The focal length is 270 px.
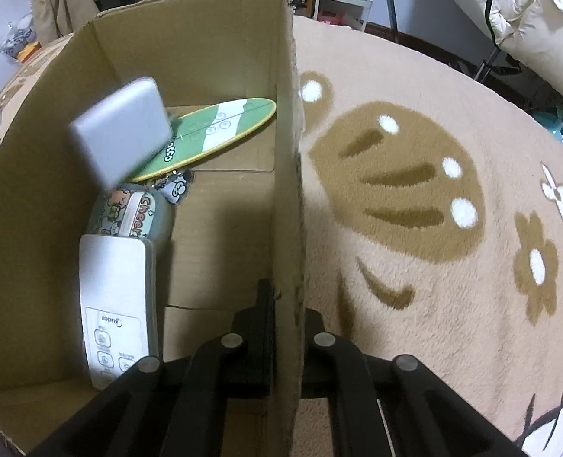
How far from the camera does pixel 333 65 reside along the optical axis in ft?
0.842

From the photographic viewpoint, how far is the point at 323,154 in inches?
8.21

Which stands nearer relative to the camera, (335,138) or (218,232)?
(218,232)

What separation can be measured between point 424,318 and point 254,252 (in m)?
0.133

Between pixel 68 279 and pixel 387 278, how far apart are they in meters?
0.222

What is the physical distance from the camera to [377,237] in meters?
0.188

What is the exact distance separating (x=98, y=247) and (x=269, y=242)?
111 millimetres

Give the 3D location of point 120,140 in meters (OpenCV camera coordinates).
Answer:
(-0.104, -0.057, 0.143)

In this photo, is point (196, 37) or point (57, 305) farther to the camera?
point (196, 37)

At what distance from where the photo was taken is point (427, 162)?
0.700ft

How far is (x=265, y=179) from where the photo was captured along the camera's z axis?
0.195 m

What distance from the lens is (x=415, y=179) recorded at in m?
0.207

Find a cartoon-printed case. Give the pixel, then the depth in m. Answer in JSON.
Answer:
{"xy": [133, 209], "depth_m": 0.152}

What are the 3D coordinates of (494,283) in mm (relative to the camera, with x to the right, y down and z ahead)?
(187, 50, 176)

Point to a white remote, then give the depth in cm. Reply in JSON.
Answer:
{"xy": [116, 313], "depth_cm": 12.9}

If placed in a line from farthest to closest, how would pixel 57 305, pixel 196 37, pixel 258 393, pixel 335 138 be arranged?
pixel 335 138
pixel 196 37
pixel 57 305
pixel 258 393

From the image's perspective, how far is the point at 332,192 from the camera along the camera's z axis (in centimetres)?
19.7

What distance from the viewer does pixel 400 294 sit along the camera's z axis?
0.570 feet

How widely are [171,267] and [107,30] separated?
0.597ft

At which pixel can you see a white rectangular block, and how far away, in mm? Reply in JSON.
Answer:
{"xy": [120, 131], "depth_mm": 141}
